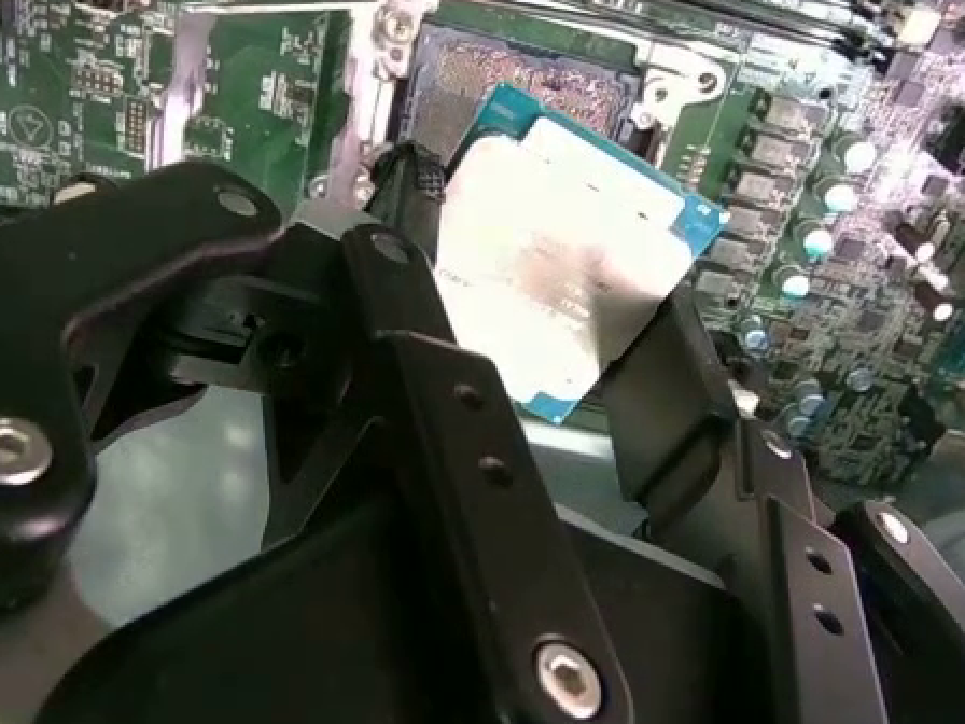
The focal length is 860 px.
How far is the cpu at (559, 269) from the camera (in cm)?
15.5
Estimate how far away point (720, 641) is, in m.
0.086
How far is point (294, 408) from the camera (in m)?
0.112
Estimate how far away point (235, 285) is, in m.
0.103
